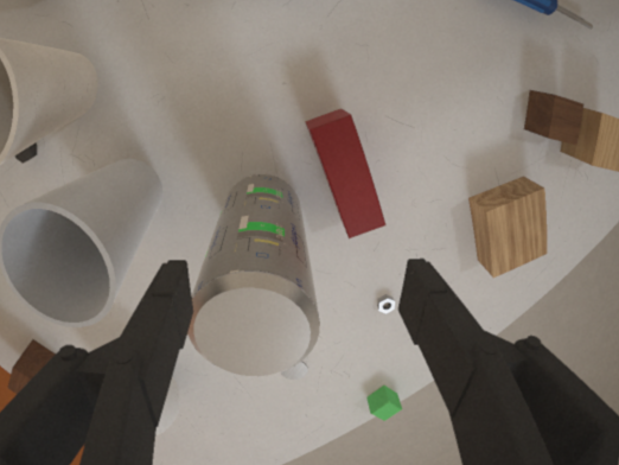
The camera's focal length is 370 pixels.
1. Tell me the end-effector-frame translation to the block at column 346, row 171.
right 3.5 cm; up 1.5 cm; forward 10.0 cm
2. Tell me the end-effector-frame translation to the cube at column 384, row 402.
right 10.0 cm; down 20.6 cm; forward 11.4 cm
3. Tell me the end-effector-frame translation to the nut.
right 8.8 cm; down 10.4 cm; forward 13.1 cm
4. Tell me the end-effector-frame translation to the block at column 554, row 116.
right 18.3 cm; up 6.3 cm; forward 10.1 cm
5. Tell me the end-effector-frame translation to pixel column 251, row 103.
left 2.1 cm; up 5.0 cm; forward 13.5 cm
